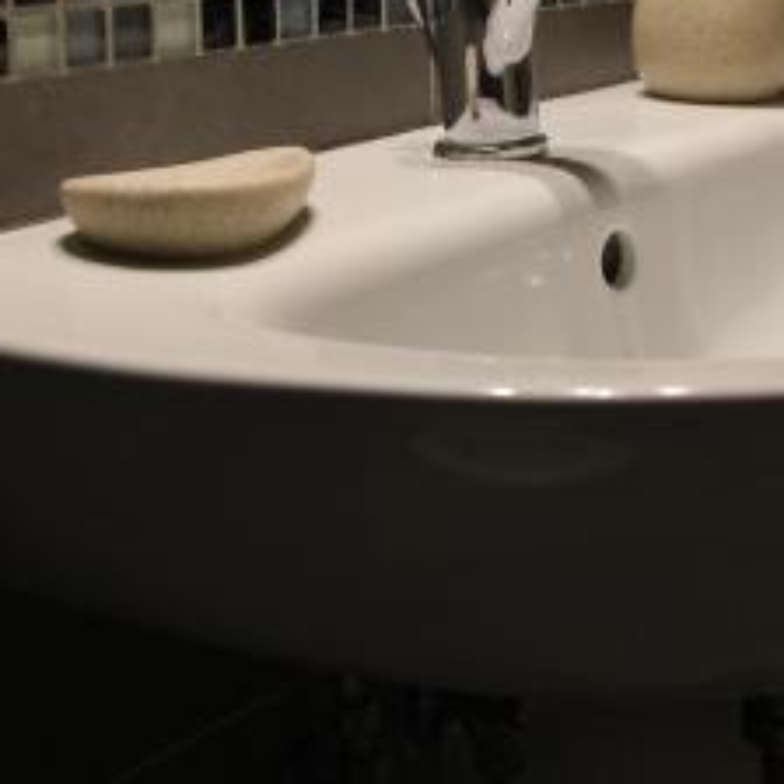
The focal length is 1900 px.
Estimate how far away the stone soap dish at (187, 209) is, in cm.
66.5
